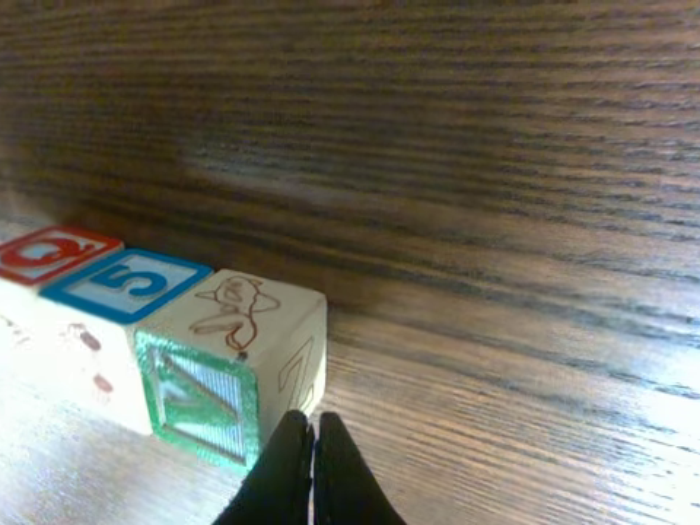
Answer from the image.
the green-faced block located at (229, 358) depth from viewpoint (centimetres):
8.6
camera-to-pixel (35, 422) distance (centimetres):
19.6
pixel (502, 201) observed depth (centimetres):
8.5
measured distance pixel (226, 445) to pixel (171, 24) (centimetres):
8.8
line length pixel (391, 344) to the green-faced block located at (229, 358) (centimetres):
3.8
